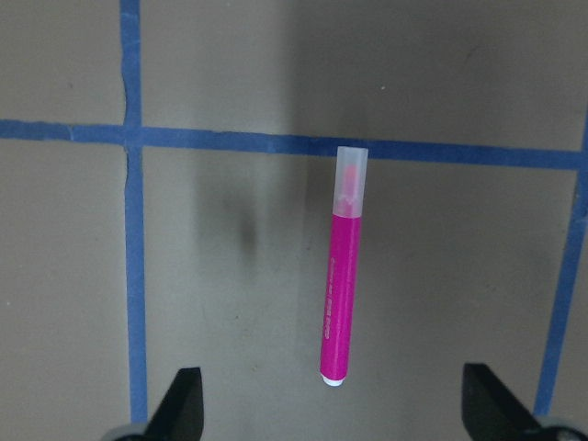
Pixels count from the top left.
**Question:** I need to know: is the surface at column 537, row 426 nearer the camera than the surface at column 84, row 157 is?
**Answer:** Yes.

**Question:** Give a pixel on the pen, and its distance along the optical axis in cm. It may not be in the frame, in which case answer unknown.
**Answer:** column 340, row 295, 22 cm

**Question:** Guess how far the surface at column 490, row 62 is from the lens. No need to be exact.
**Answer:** From the viewpoint of this photo, the surface at column 490, row 62 is 20 cm away.

